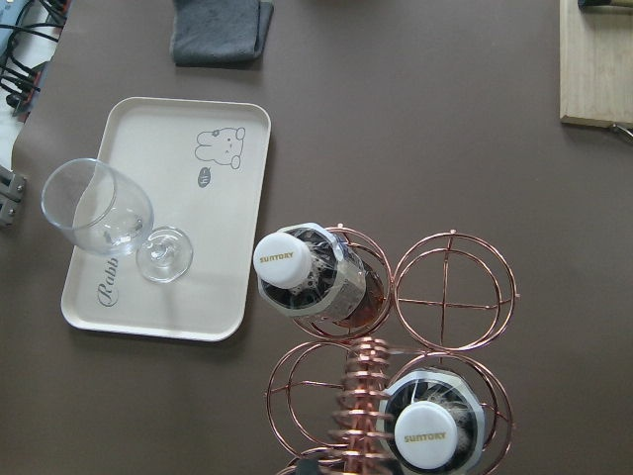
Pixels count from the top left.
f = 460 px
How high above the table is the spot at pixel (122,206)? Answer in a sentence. It's 0.181 meters up.
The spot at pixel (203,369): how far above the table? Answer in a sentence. It's 0.000 meters up.
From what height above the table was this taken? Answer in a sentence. The camera is at 0.540 meters.
